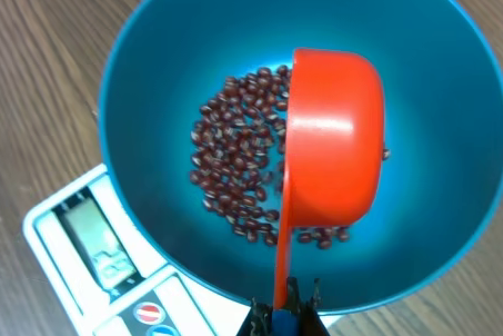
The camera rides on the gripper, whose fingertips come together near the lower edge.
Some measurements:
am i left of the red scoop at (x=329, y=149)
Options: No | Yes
Yes
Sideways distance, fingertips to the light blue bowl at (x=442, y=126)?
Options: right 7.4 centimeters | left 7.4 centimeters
right 7.4 centimeters
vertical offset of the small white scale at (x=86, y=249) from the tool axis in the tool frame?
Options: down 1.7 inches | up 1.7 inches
down 1.7 inches
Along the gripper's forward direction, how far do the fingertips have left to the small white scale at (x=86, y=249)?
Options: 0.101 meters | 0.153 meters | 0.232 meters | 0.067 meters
0.101 meters
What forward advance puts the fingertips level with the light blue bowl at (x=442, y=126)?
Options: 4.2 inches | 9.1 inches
4.2 inches
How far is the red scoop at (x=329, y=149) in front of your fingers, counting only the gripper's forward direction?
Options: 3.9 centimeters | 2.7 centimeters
2.7 centimeters
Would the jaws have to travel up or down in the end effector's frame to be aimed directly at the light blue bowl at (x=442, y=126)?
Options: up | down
up
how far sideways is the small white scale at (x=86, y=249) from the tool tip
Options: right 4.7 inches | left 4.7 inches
left 4.7 inches
